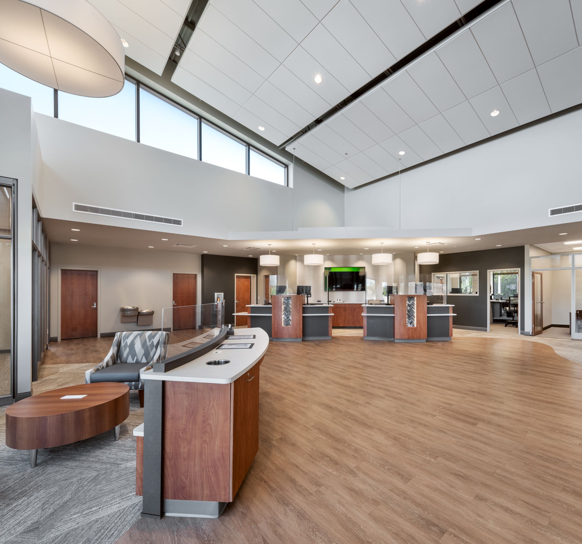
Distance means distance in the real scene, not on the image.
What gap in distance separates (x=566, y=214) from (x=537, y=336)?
14.8 feet

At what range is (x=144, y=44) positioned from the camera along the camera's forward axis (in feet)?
21.9

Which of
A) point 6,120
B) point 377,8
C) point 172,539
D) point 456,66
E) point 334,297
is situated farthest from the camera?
point 334,297

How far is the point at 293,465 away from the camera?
8.01 ft

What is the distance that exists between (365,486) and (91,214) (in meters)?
7.03

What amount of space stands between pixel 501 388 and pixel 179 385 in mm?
4595

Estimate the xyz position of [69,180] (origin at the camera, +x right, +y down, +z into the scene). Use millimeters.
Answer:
(-4633, -1922, 6266)

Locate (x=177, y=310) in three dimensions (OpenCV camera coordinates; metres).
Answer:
(-0.83, 0.28, 2.19)

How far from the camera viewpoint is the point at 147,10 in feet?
19.1

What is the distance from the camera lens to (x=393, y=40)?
18.7 feet

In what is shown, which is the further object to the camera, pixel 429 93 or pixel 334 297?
pixel 334 297

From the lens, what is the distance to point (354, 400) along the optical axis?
386 centimetres

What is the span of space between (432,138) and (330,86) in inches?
131

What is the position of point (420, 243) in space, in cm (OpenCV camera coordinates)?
(396, -88, 916)

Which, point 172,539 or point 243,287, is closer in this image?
point 172,539

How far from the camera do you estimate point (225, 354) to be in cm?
246

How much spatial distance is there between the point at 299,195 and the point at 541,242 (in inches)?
307

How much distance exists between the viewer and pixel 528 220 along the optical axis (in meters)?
7.34

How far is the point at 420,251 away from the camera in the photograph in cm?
1132

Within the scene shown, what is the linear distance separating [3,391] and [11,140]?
3.29 metres

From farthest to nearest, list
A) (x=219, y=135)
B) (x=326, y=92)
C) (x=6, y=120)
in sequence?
(x=219, y=135) → (x=326, y=92) → (x=6, y=120)

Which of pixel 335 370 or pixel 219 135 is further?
pixel 219 135

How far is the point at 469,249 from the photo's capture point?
10.6 m
